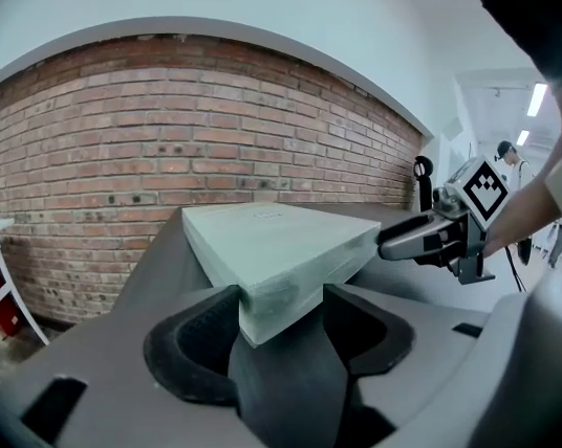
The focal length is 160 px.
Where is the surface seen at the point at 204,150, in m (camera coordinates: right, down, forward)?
(-0.286, -0.271, 0.517)

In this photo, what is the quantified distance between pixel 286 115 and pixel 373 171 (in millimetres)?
683

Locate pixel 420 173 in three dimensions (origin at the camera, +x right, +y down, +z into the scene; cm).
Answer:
(111.1, -37.9, 95.7)

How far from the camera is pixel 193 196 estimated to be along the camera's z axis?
1.824 feet

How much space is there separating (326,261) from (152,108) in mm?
712

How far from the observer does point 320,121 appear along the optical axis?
25.83 inches

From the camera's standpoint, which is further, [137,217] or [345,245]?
[137,217]

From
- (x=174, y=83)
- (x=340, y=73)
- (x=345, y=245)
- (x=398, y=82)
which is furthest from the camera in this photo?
(x=398, y=82)

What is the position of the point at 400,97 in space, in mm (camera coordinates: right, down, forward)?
(735, -760, 643)

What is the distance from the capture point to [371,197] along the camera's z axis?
97.3cm

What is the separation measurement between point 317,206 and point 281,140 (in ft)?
1.131

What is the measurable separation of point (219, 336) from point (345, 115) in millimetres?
972

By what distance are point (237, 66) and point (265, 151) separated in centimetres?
37.7

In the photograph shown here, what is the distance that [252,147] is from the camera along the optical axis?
22.97 inches

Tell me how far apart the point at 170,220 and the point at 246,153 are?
37.4 cm

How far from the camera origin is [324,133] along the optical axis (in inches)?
27.00

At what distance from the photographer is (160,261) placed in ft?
0.755

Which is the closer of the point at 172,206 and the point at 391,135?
the point at 172,206

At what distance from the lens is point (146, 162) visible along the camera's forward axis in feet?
1.459

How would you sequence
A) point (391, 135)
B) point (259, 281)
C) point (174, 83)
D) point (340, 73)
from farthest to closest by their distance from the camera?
point (391, 135)
point (340, 73)
point (174, 83)
point (259, 281)

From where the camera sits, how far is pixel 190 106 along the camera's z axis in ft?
1.436

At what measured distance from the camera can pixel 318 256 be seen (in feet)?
0.381

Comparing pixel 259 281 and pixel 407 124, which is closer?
pixel 259 281
